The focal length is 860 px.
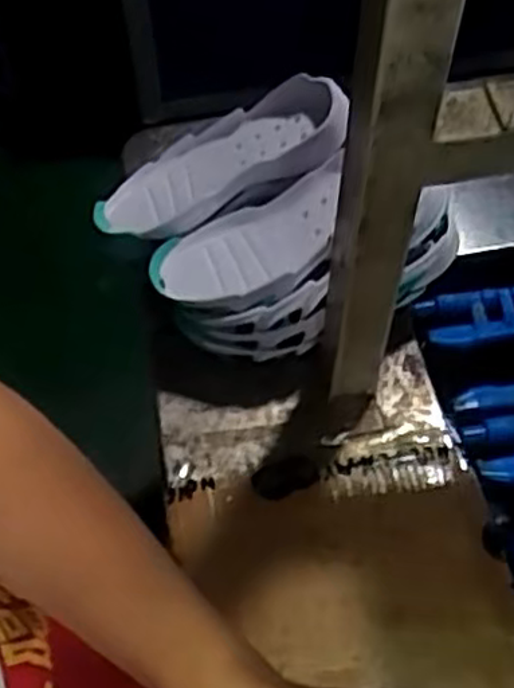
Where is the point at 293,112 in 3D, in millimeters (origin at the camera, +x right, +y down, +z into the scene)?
(32, -203, 750)

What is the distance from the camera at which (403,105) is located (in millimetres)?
470

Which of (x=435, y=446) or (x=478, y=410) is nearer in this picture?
(x=435, y=446)

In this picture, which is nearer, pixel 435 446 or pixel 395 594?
pixel 395 594

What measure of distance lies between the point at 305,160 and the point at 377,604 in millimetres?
356

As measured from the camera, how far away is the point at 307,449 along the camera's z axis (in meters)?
0.72

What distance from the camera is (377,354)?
2.191 ft

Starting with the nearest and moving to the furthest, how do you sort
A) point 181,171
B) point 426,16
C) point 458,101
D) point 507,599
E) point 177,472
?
point 426,16 < point 458,101 < point 507,599 < point 177,472 < point 181,171

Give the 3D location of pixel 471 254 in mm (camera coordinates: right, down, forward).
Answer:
(206, -86, 839)

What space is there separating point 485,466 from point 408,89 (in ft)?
1.32

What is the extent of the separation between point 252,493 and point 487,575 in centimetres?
18.4

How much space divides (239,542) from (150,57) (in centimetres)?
140.9

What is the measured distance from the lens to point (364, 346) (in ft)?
2.18

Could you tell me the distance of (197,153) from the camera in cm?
79.0

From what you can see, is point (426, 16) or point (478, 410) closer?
point (426, 16)

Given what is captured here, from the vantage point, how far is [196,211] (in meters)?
0.74

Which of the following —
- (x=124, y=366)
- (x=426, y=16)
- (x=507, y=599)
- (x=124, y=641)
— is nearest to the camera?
(x=124, y=641)

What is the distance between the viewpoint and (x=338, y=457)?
0.72 m

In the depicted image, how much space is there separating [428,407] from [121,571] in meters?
0.44

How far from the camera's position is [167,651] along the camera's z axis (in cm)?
33.8

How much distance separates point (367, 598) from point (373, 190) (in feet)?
1.01

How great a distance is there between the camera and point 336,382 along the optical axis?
2.343ft

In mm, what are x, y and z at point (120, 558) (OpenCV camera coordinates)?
(-57, 88, 359)
